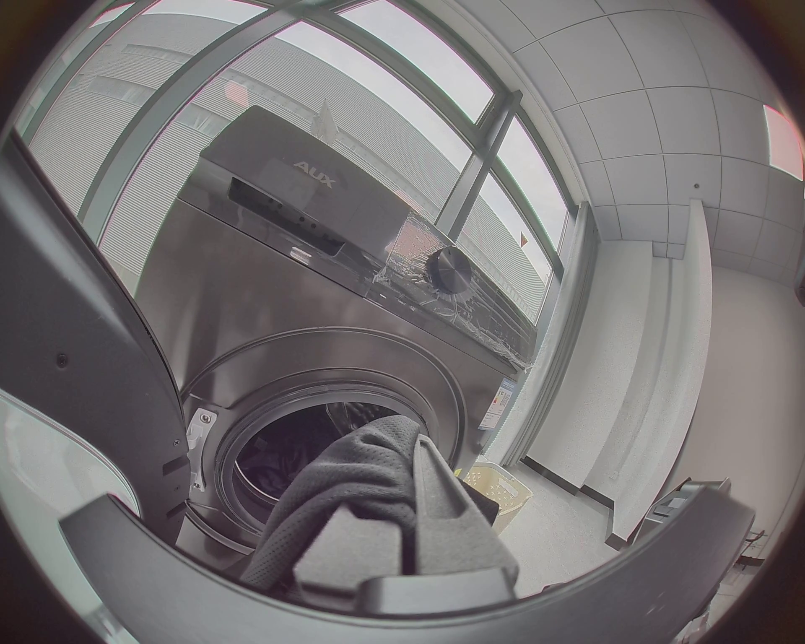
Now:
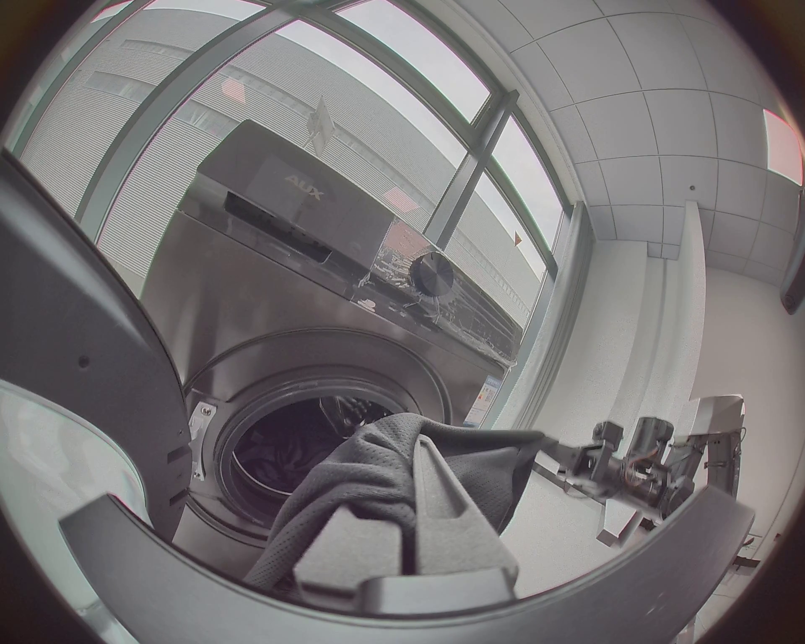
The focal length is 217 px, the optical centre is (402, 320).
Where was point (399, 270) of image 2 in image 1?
[416, 265]
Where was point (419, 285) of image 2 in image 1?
[436, 282]
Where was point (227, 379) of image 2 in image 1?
[229, 384]
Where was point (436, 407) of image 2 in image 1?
[450, 413]
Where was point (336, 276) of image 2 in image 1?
[349, 270]
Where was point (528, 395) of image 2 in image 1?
[535, 398]
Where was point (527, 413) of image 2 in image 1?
[533, 418]
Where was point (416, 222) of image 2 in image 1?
hidden
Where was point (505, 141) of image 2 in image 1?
[509, 141]
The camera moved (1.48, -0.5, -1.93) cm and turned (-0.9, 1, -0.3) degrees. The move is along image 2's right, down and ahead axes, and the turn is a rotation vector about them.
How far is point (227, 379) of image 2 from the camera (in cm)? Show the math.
In image 1: (229, 384)
Lens distortion: too large to triangulate
Estimated depth ~ 19.6 cm
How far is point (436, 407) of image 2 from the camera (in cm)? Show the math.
In image 1: (450, 413)
Lens distortion: small
With the camera's turn undone = (450, 413) rotated by (0.9, -1, 0.3) degrees = (445, 409)
Disparity in x = 445 - 436 = 9 px, too small to triangulate
Estimated depth ~ 35.4 cm
